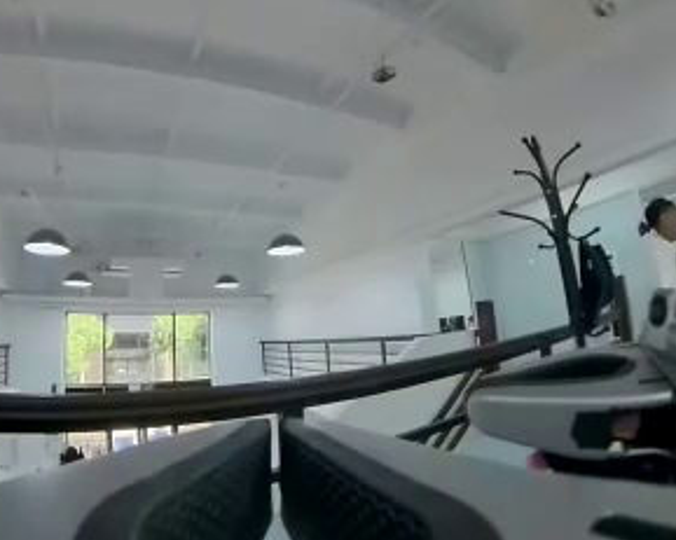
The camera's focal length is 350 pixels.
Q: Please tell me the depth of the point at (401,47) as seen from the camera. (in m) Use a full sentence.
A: The point at (401,47) is at a depth of 3.172 m.
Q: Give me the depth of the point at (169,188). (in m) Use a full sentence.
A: The camera is separated from the point at (169,188) by 4.911 m.
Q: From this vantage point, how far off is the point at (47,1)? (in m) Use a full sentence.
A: The point at (47,1) has a depth from the camera of 1.788 m.
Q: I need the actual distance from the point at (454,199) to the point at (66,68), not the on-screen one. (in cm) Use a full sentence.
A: The straight-line distance between the point at (454,199) and the point at (66,68) is 449.0 cm.
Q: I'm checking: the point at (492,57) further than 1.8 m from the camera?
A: yes
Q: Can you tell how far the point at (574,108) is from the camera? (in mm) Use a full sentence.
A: The range from the camera to the point at (574,108) is 2928 mm.
